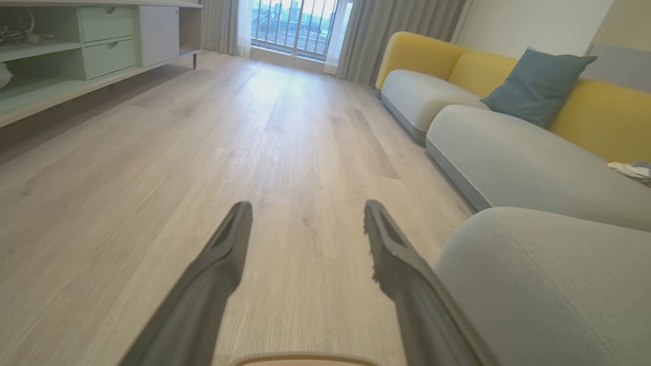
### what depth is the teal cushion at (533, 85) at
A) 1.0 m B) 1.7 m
B

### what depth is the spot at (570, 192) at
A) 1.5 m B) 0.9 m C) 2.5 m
B

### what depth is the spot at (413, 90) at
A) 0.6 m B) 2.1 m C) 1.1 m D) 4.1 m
B

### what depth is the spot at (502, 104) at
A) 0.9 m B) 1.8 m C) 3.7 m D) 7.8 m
B

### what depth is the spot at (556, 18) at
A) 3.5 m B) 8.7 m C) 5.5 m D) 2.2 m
D

